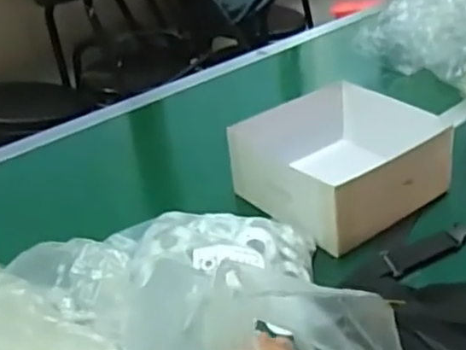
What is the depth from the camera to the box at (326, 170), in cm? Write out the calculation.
Edge pixels: (230, 169), (451, 169)
Actual span across the view ~ 27.8 cm
Span in pixels = 451 - 230 = 221 px
Focal length ~ 640 px
Distance = focal length * actual span / span in pixels = 640 * 27.8 / 221 = 80.5 cm
